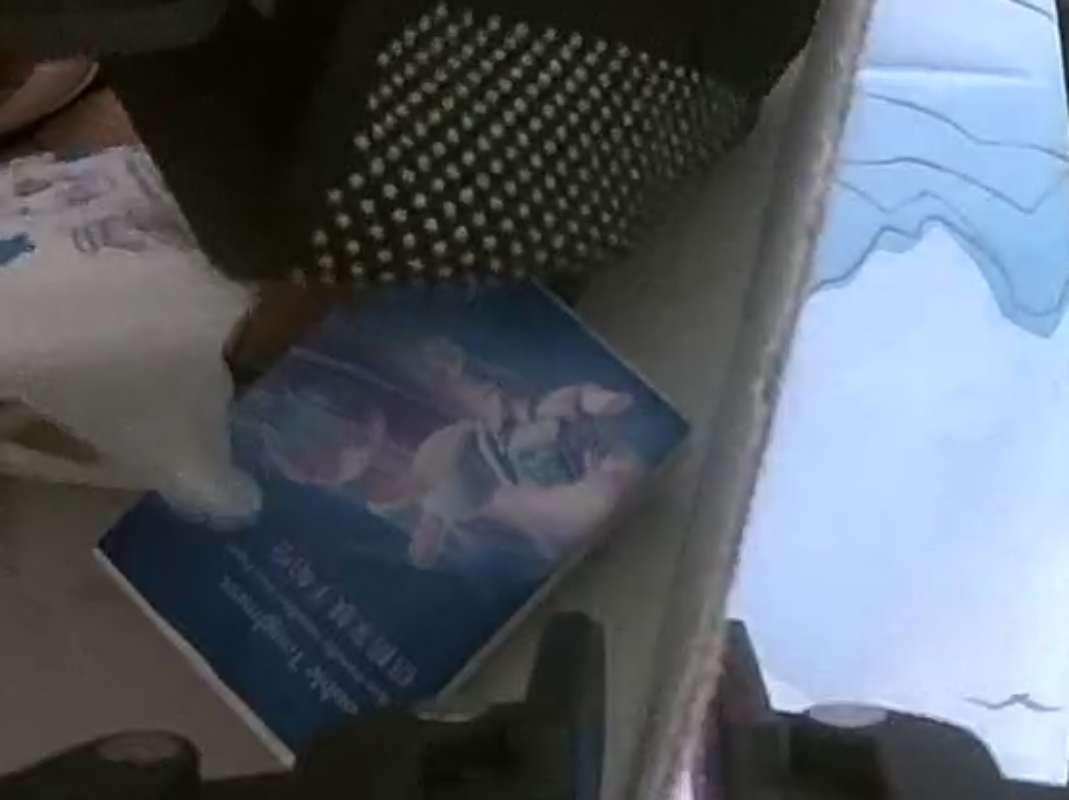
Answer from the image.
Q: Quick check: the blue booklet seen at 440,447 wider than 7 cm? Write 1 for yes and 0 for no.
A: 0
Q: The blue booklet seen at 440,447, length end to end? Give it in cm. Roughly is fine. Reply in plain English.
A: Judging from the image, the blue booklet seen at 440,447 is about 7 cm long.
